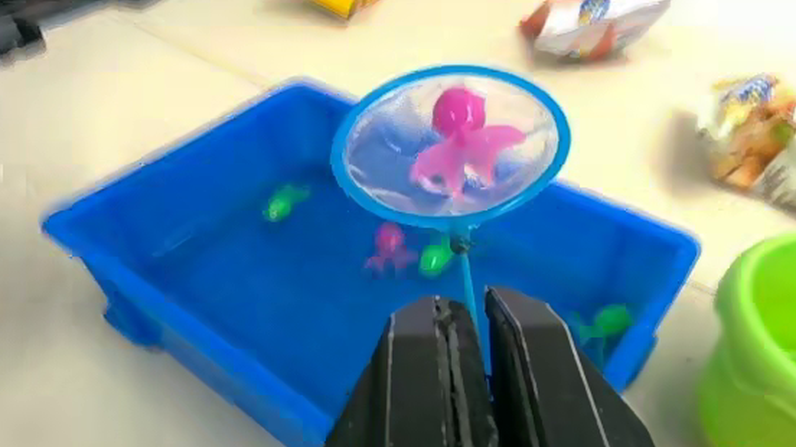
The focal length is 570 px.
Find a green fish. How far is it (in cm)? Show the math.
Location: (283, 204)
Edge pixels: (265, 218), (300, 187)
Size in pixels = √((300 - 265)² + (218 - 187)²) = 47 px
Actual size ≈ 3.3 cm
Depth = focal length × actual size / size in pixels = 570 × 3.3 / 47 = 40.0 cm
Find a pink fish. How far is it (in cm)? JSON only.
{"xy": [475, 143], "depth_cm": 18.3}
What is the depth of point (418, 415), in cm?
6.2
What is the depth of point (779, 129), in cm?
38.8
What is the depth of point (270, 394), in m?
0.22
